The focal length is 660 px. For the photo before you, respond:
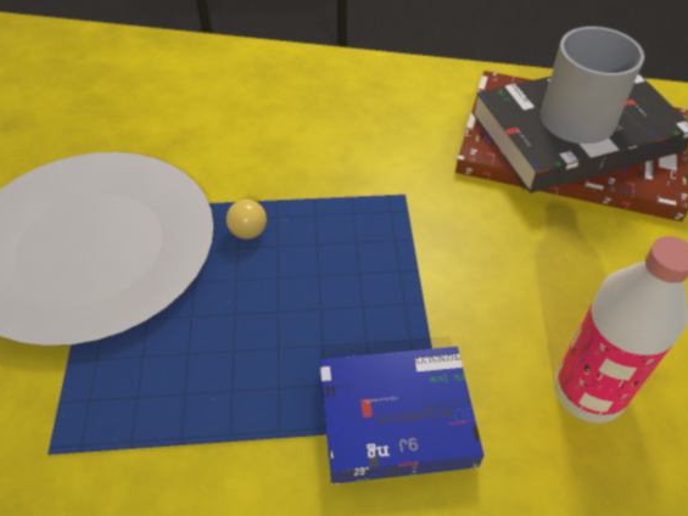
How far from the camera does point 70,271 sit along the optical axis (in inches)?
25.78

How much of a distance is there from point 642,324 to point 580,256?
230 mm

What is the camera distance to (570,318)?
628 mm

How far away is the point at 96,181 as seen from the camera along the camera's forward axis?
726 millimetres

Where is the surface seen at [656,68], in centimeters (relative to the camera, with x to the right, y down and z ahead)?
(91.4, -55.3, 192.4)

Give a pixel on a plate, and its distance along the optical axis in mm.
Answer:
(82, 248), 673 mm

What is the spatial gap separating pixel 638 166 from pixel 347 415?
1.451ft

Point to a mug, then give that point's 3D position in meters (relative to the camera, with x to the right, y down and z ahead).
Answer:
[588, 93], at (0.244, -0.164, 0.658)

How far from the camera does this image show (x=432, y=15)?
82.36 inches

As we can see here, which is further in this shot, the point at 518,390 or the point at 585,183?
the point at 585,183

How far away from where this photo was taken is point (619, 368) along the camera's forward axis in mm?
492

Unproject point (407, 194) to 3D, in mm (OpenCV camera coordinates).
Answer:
(70, -70, 731)

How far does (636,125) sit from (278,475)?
0.529 metres

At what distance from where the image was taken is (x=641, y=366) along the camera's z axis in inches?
19.11

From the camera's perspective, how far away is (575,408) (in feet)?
1.830

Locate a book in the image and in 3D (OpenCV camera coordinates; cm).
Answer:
(569, 160), at (23.6, -10.2, 69.0)

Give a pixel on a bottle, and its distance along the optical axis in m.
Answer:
[626, 332], 0.462 m

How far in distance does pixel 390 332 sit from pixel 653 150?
366mm

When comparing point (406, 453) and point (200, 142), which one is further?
point (200, 142)

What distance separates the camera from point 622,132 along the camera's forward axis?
2.357ft
